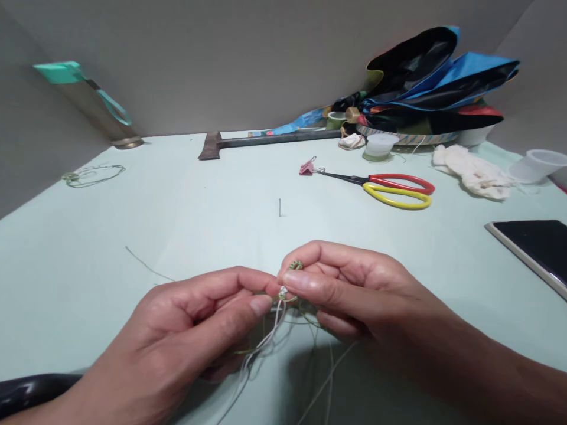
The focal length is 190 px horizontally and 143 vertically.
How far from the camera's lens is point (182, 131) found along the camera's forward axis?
1412mm

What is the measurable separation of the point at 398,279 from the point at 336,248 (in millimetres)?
40

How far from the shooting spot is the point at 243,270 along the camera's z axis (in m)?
0.119

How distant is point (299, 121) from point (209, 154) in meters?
0.224

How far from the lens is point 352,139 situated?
14.21 inches

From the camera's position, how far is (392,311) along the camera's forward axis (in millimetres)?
87

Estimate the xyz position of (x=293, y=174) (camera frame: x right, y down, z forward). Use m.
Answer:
(0.017, -0.084, 0.308)

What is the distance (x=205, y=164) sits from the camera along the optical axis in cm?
34.1

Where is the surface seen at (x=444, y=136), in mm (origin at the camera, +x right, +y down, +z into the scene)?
(274, -171, 322)

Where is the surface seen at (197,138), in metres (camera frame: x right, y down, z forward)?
(-0.207, -0.234, 0.441)

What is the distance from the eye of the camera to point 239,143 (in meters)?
0.390

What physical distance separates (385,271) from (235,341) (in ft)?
0.306

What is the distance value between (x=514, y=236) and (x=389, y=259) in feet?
0.670

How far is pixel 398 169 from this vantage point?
0.311 meters

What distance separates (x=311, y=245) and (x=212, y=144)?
0.362 meters

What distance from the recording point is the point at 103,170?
347 mm

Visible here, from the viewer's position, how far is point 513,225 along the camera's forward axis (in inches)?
8.56
